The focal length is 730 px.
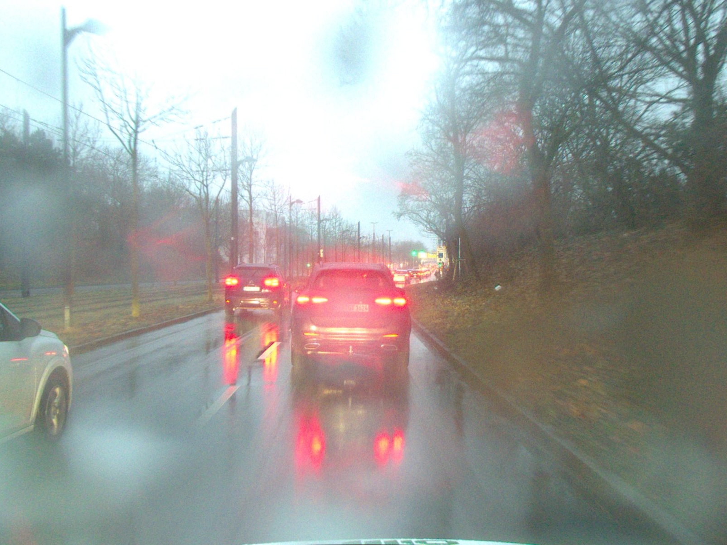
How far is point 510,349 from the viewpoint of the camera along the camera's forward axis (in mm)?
11623

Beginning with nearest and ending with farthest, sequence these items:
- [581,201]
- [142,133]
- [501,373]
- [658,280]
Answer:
1. [501,373]
2. [658,280]
3. [142,133]
4. [581,201]

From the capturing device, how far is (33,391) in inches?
222

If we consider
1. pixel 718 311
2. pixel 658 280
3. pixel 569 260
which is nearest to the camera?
pixel 718 311

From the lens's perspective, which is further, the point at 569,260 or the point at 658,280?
the point at 569,260

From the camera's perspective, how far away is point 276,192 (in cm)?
5002

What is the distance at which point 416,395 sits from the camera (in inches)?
408

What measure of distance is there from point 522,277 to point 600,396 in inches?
580

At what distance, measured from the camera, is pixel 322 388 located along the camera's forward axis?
408 inches

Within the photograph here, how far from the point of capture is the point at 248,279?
74.3 ft

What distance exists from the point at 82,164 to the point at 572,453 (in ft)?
126

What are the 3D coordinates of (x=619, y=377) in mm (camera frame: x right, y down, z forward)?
(2817, 1100, 8072)

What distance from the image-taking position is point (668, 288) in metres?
10.9

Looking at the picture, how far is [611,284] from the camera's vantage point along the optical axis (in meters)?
13.3

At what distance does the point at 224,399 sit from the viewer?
28.6ft

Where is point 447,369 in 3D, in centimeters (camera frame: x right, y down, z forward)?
(119, 131, 1042)

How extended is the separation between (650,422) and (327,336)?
525cm

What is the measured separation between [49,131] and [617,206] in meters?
30.3

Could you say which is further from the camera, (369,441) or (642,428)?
(369,441)

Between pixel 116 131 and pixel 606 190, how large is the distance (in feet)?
44.5

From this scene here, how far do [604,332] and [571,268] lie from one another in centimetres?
722

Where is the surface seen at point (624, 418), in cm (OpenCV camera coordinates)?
(231, 123, 649)
